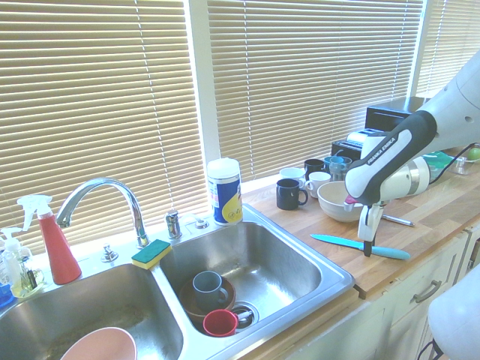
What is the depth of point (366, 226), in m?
0.724
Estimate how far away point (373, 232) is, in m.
0.725
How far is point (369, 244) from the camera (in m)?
0.799
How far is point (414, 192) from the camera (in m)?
0.638
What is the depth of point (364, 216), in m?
0.723
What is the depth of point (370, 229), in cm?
72.0
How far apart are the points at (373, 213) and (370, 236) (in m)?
0.059
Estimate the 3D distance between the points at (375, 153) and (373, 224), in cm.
22.3
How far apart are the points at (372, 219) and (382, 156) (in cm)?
21.5
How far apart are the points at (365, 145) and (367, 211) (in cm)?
16.1
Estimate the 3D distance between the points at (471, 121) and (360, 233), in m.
0.375
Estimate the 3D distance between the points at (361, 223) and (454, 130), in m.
0.330
